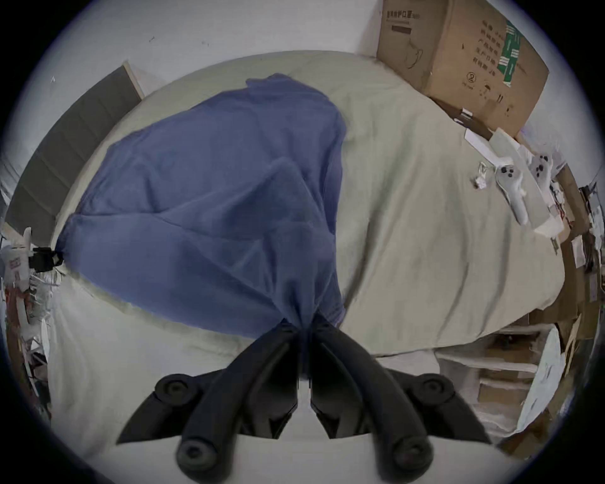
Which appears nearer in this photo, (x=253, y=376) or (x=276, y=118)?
(x=253, y=376)

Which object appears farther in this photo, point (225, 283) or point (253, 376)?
point (225, 283)

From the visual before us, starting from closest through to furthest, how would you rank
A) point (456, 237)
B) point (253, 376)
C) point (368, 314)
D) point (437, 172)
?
1. point (253, 376)
2. point (368, 314)
3. point (456, 237)
4. point (437, 172)

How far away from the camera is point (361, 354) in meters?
0.064

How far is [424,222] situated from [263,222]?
0.162 meters

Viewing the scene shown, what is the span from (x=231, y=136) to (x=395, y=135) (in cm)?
24.0

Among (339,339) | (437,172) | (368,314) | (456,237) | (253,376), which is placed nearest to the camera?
(253,376)

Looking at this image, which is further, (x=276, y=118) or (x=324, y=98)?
(x=324, y=98)

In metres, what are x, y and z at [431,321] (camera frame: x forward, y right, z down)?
(0.122, 0.115, 0.070)

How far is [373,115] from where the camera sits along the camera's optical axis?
239 millimetres

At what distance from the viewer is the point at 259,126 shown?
0.679ft

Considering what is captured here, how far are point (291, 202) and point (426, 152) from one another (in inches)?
8.83

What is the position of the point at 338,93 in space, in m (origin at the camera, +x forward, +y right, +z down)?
(0.275, 0.074, -0.302)

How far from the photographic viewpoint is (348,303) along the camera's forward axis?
0.433ft

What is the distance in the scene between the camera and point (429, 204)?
0.168m

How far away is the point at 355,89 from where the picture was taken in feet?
0.940

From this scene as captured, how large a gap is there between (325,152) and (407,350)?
21.8cm

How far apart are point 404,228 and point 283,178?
129 millimetres

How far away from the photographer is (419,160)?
0.197 meters

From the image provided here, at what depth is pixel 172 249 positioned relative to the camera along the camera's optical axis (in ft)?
0.477

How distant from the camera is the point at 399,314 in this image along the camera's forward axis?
12.7 centimetres

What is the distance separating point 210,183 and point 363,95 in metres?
0.341

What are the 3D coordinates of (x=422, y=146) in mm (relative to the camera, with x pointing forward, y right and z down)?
(211, 185, -149)
